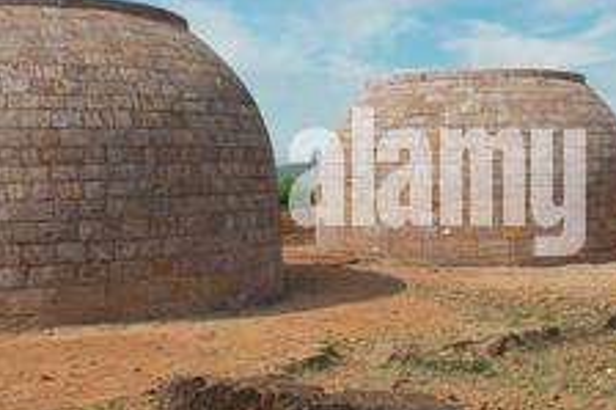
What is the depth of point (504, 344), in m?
8.07
